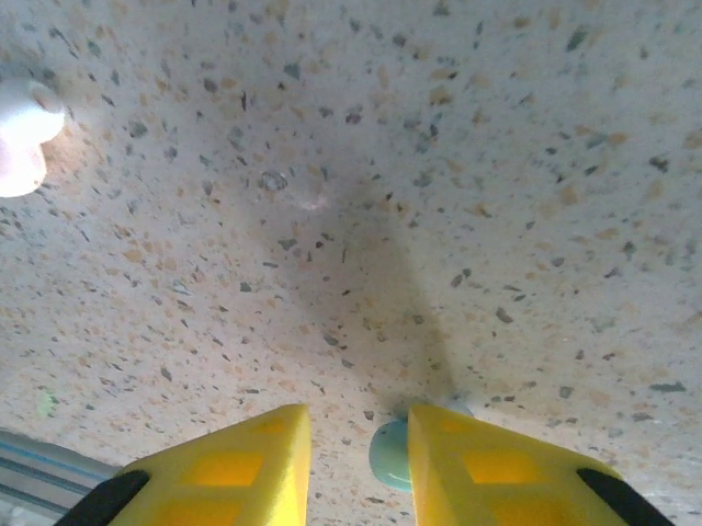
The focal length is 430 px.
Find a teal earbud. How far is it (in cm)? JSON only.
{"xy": [388, 460], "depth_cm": 10.0}
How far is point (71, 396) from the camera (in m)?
0.150
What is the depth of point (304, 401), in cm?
11.4
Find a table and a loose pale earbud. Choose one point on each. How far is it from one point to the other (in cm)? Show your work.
Table: at (494, 164), depth ≈ 6.9 cm
Loose pale earbud: at (22, 137), depth ≈ 8.4 cm
Offset in the image plane ≈ 8.9 cm
Depth offset = 8.4 - 6.9 = 1.5 cm
Total distance = √(offset in the image plane² + depth offset²) = √(8.9² + 1.5²) = 9.0 cm
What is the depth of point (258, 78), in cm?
7.3
